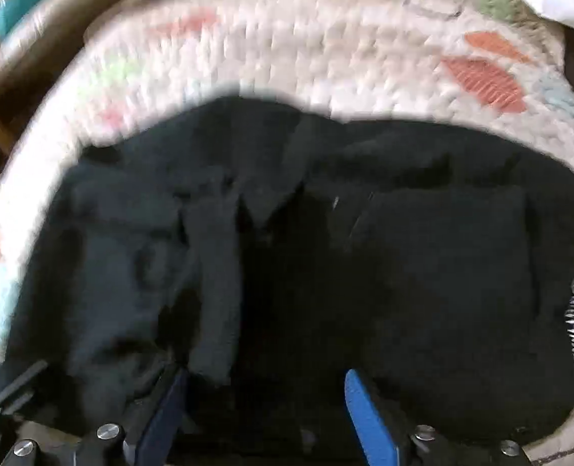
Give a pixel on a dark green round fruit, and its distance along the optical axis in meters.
I can't answer that: there isn't a dark green round fruit in the photo.
